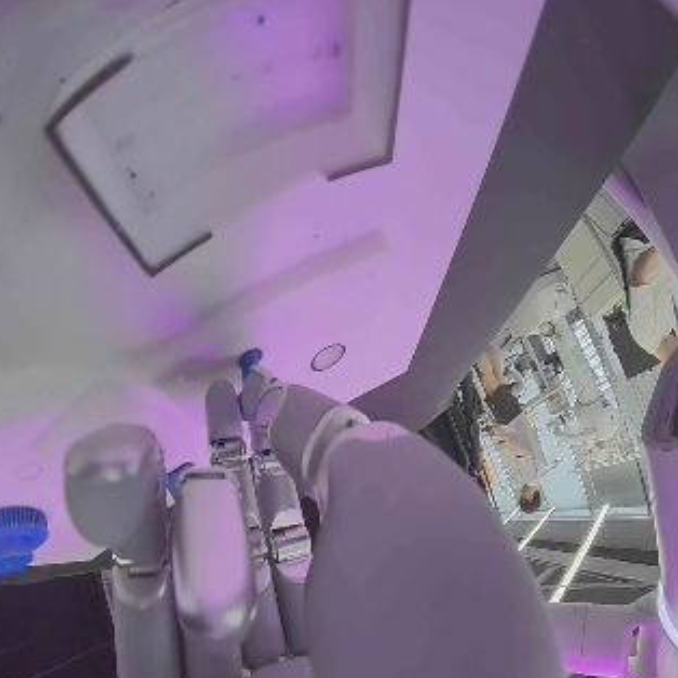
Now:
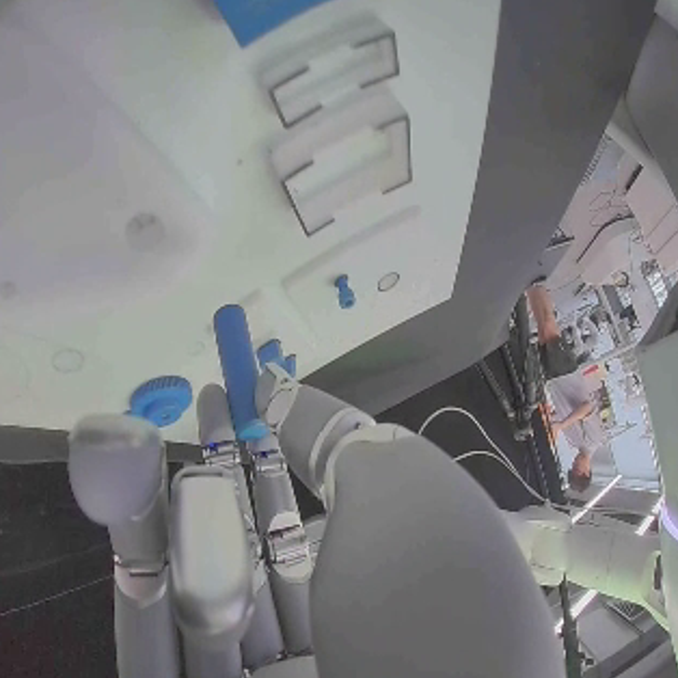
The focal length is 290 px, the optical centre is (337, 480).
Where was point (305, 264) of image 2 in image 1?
[184, 334]
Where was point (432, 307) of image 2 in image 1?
[382, 384]
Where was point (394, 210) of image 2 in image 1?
[344, 237]
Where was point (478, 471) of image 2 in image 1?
hidden
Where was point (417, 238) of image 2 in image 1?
[376, 291]
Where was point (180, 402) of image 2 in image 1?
[30, 541]
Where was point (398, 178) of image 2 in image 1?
[366, 154]
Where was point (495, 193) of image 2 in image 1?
[488, 231]
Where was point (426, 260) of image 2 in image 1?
[383, 324]
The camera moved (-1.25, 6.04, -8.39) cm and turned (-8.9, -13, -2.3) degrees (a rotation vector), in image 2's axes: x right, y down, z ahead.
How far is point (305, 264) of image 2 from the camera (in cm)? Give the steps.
Same point in image 1: (184, 334)
Lens distortion: too large to triangulate
Depth ~ 18.7 cm
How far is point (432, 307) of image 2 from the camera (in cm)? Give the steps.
Same point in image 1: (382, 384)
Lens distortion: too large to triangulate
Depth ~ 32.6 cm
